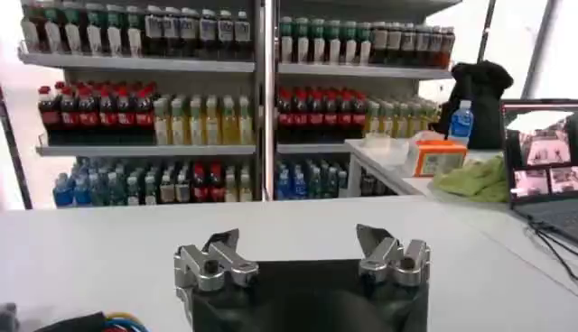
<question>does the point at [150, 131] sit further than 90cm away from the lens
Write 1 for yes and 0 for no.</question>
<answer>1</answer>
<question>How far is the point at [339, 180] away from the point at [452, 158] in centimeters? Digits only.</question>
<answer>69.1</answer>
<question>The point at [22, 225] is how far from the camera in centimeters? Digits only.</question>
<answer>51.5</answer>
